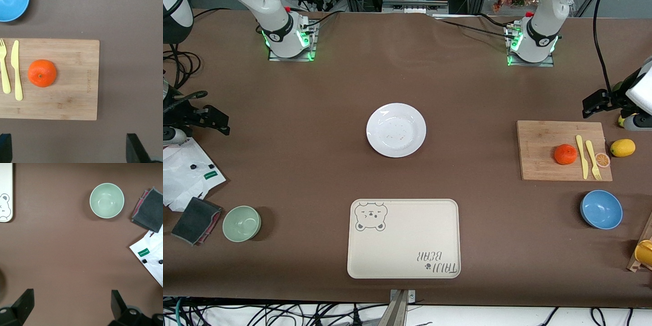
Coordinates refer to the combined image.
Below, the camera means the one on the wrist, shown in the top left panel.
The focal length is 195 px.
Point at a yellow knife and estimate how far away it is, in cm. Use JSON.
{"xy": [16, 70], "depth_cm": 55.1}
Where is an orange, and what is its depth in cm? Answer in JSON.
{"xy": [42, 73], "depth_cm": 49.7}
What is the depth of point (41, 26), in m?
0.54
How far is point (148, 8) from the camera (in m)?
0.53
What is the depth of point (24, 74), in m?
0.56
